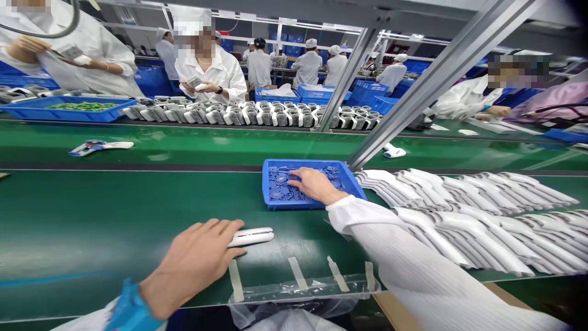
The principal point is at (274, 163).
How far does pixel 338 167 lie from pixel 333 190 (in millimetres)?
186

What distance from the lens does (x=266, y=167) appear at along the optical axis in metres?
0.396

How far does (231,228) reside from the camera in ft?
0.778

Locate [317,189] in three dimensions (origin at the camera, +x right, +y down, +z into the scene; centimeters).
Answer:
(8.9, 7.1, 29.7)

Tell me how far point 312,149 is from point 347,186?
52.0 cm

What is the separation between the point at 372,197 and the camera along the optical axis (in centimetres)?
45.3

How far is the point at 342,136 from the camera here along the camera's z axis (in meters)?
0.858

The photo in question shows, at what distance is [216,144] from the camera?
1.388m

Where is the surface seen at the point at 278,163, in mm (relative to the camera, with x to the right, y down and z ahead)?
(14, 0, 444)

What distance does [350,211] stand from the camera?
23.0cm

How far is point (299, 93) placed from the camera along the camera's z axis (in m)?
1.832

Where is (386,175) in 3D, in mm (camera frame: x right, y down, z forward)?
(344, 51, 438)

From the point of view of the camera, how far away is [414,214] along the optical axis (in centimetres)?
33.0

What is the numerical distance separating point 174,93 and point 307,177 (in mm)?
3995

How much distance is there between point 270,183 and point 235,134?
0.503 m

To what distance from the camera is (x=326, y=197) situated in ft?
0.911
